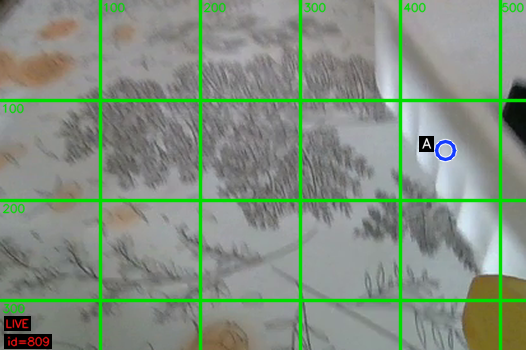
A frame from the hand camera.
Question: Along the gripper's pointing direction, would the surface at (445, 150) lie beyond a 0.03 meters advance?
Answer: yes

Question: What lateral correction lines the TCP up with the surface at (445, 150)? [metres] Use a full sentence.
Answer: The lateral move that lines the hand up with the surface at (445, 150) is 0.065 meters to the right.

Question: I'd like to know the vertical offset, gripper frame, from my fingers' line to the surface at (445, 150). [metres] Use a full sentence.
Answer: To bring the jaws onto the surface at (445, 150) vertically in the wrist view, the gripper should travel 0.005 meters up.

